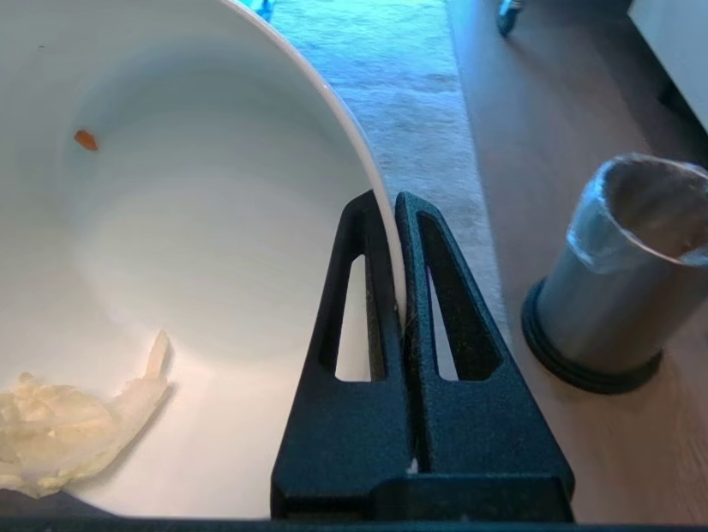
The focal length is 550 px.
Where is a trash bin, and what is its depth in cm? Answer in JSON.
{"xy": [640, 269], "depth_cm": 67.2}
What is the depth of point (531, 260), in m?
1.039
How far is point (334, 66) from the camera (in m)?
1.430
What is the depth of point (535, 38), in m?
1.603
